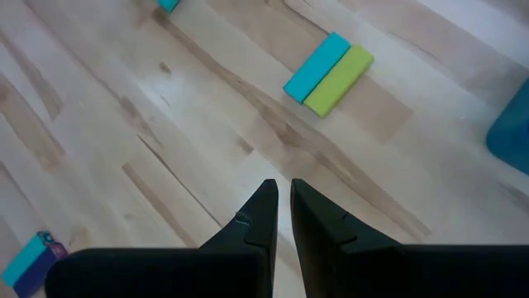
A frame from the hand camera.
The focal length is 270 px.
Check whether the yellow-green block at column 351, row 66 measures more than 0.04 m from side to side. Return a boolean.
=> false
which is nearer, the dark purple block at column 30, row 281 or the cyan-blue block at column 335, row 45
=> The closer one is the cyan-blue block.
Could a parallel gripper set to 0.04 m close around the cyan-blue block at column 335, row 45? Return a boolean.
=> true
how far away is the cyan-blue block at column 335, row 45 from the yellow-green block at column 351, row 66
No need to be exact.
=> Estimated: 0.03 m.
